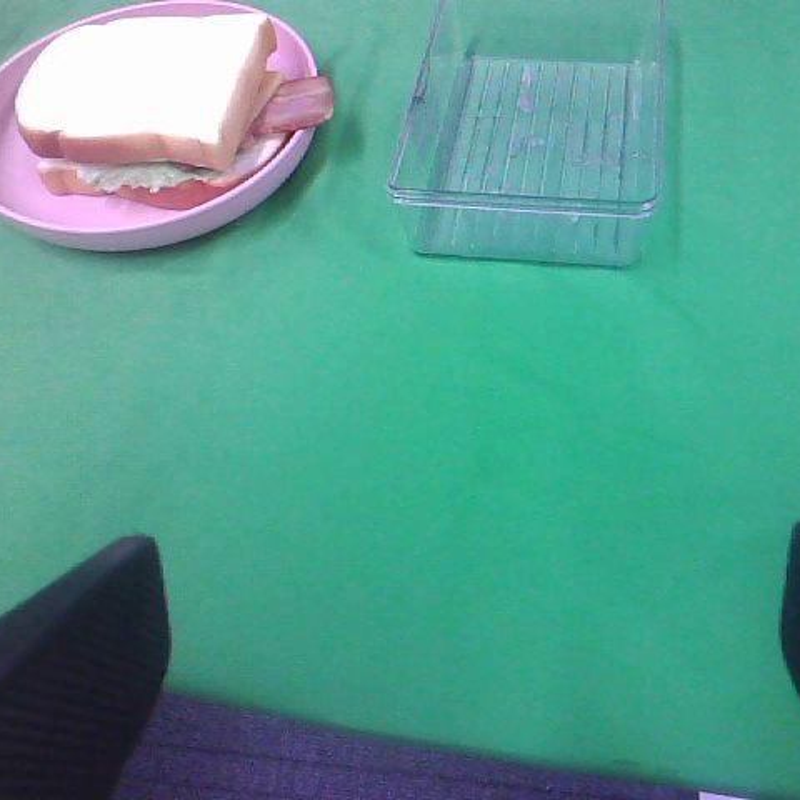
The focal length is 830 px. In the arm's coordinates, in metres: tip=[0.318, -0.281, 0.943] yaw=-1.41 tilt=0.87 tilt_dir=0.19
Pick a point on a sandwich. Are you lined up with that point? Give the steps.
Sandwich: pixel (160, 112)
Where the gripper would land, going straight down: (472, 735)
Offset right in the image ≈ -0.159 m
Offset up in the image ≈ 0.296 m
Image right, in the arm's axes = (cos(yaw), sin(yaw)) = (cos(-1.41), sin(-1.41)) = (0.160, -0.987)
Image up, in the arm's axes = (-sin(yaw), cos(yaw)) = (0.987, 0.160)
Move = offset right × image right + offset up × image up = -0.159 × (0.160, -0.987) + 0.296 × (0.987, 0.160) = (0.267, 0.204) m
Goal = tip + move = (0.318, -0.281) + (0.267, 0.204) = (0.585, -0.077) m
Distance to move = √(0.267² + 0.204²) = 0.336 m
Lined up (within 0.02 m)? 0.336 ≥ 0.02, so no
